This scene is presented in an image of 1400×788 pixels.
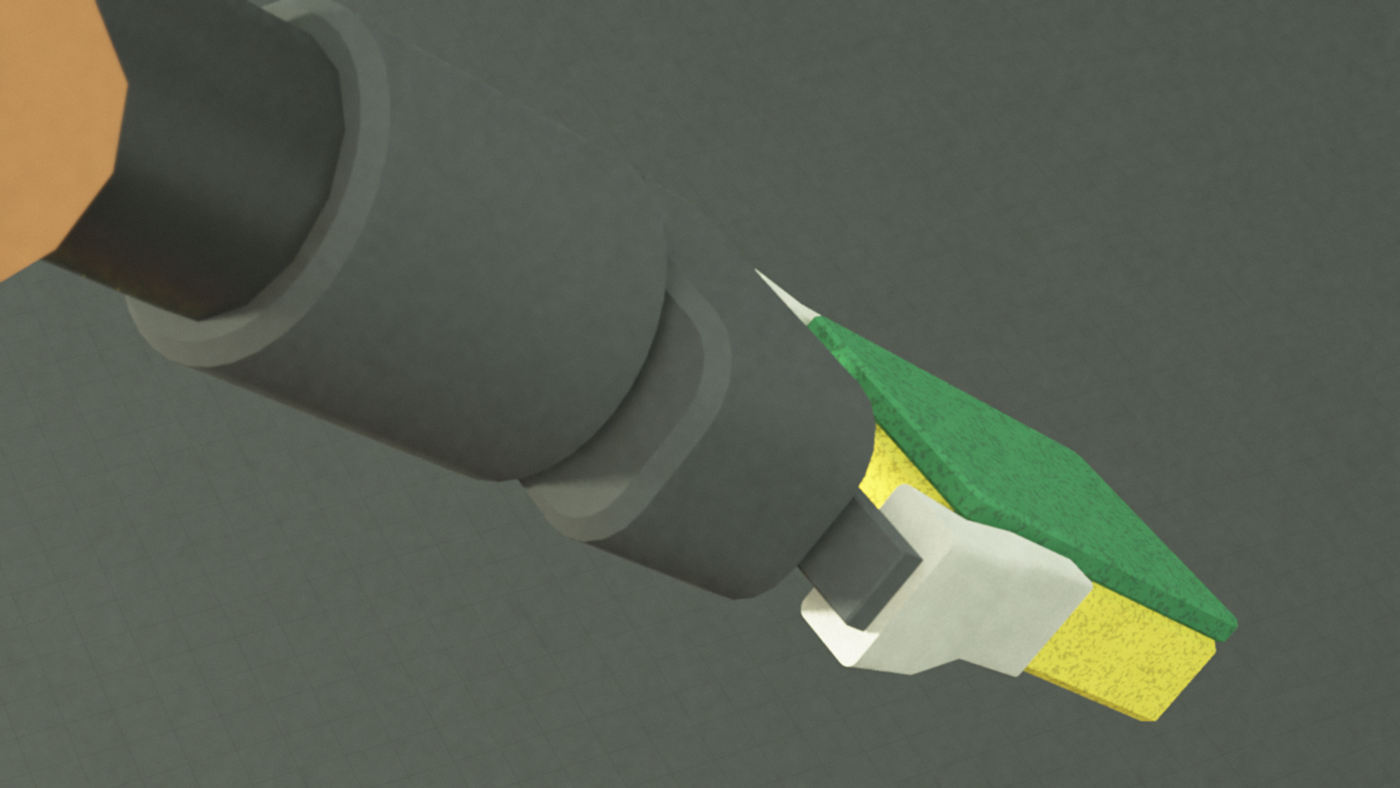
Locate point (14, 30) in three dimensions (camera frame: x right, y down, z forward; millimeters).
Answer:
(-84, -45, 341)

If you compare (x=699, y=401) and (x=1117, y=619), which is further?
(x=1117, y=619)

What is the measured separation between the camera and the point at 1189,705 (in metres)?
1.005

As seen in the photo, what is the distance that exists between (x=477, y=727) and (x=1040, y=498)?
469mm

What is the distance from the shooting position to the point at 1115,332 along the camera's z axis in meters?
1.161

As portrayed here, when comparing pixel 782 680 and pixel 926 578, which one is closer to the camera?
pixel 926 578

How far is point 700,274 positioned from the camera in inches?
18.10

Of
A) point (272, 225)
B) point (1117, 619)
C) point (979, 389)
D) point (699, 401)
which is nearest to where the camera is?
point (272, 225)

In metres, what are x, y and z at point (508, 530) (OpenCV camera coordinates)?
(-0.073, 0.052, 1.049)

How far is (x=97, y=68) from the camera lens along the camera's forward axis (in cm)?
34.9

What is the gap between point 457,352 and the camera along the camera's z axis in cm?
41.8

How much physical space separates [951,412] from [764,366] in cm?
11.5

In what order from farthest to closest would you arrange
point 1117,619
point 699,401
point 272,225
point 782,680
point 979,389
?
1. point 979,389
2. point 782,680
3. point 1117,619
4. point 699,401
5. point 272,225

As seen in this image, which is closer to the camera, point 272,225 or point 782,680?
point 272,225

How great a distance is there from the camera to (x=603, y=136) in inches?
48.81

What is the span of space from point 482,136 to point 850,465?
0.089m

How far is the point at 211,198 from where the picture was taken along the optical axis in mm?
387

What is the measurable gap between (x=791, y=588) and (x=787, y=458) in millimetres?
589

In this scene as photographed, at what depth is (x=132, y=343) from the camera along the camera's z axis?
1.115 metres

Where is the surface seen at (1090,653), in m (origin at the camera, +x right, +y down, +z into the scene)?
(0.078, 0.052, 0.550)

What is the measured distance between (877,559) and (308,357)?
0.355ft

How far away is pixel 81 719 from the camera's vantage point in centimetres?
96.5

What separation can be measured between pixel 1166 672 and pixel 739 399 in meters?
0.166
